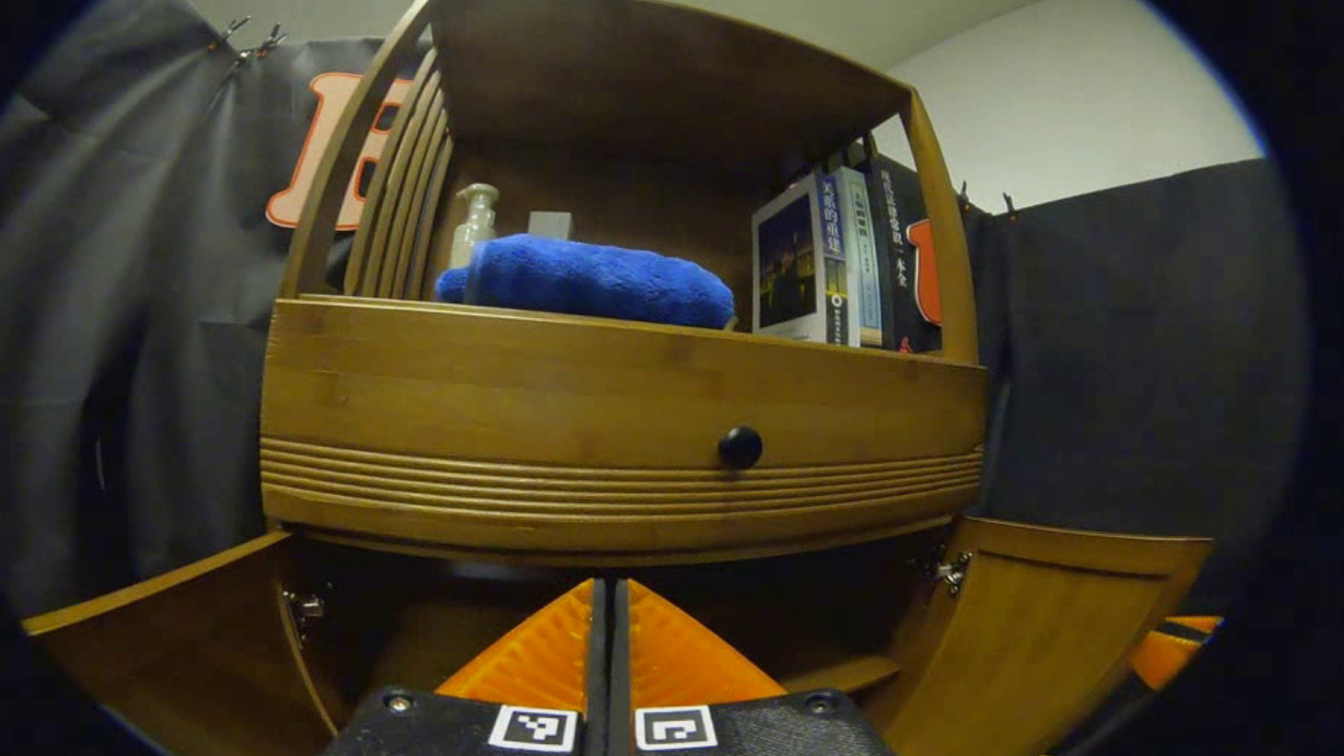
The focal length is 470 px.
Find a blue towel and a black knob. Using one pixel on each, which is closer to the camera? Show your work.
Blue towel: at (542, 275), depth ≈ 27.5 cm
Black knob: at (737, 445), depth ≈ 24.5 cm
Comparison: 24.5 < 27.5
Closer to the camera: black knob
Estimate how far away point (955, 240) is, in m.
0.334
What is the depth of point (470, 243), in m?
0.470
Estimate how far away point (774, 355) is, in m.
0.263
